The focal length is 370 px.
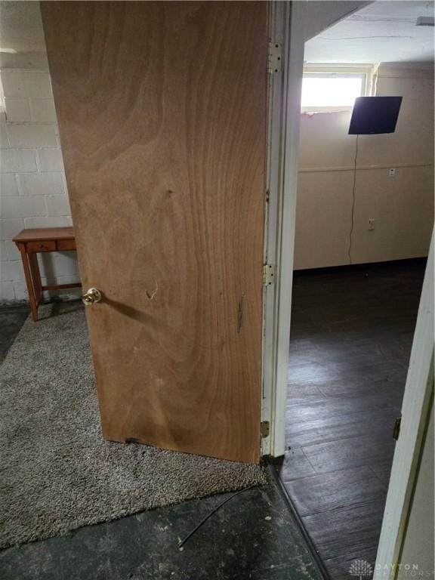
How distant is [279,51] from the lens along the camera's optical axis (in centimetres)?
121

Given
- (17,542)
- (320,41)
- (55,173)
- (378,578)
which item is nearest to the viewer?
(378,578)

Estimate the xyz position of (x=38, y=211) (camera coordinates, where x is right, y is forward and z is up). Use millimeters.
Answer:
(-1651, 3361, 727)

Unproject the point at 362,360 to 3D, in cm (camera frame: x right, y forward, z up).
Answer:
(104, 262, -51)

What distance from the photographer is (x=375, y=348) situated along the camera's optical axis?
2773 millimetres

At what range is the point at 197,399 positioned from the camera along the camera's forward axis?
166 centimetres

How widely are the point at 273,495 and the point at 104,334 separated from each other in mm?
1029

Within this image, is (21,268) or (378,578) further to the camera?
(21,268)

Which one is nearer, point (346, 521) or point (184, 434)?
point (346, 521)

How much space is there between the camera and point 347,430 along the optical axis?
1.98 meters

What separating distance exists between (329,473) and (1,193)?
3.36 m

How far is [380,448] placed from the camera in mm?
1857

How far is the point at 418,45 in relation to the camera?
119 inches

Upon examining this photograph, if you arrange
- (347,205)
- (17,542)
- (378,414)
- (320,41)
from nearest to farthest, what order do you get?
(17,542), (378,414), (320,41), (347,205)

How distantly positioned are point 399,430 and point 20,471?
1704 millimetres

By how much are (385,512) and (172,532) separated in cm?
90

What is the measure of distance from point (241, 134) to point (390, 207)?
12.0 ft

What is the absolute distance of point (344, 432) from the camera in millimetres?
1967

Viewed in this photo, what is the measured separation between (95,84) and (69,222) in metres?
2.43

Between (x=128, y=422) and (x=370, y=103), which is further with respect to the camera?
(x=370, y=103)

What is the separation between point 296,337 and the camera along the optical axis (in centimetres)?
296

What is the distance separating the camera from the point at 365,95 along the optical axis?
151 inches

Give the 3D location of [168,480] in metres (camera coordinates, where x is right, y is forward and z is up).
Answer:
(-0.23, 1.67, -0.87)
